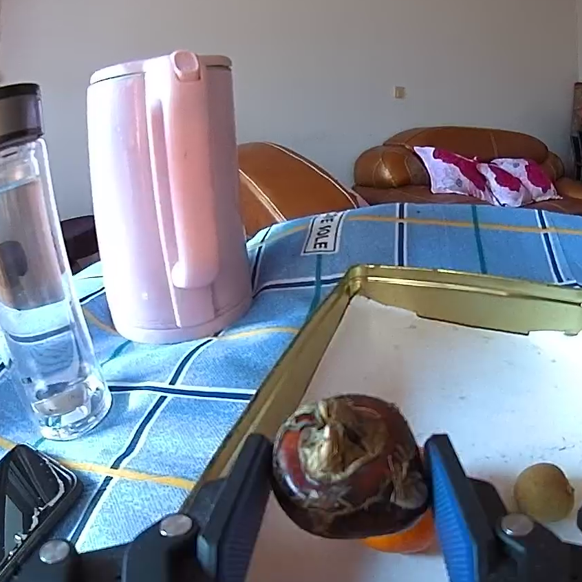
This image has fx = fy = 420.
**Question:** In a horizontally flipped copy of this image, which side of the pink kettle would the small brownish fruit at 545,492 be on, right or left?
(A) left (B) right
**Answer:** A

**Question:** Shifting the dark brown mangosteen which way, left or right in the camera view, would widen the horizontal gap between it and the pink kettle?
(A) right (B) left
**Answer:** A

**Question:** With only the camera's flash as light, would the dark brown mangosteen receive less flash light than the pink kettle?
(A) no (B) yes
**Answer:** A

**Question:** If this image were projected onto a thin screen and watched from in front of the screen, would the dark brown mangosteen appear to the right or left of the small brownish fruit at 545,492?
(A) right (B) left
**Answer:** B

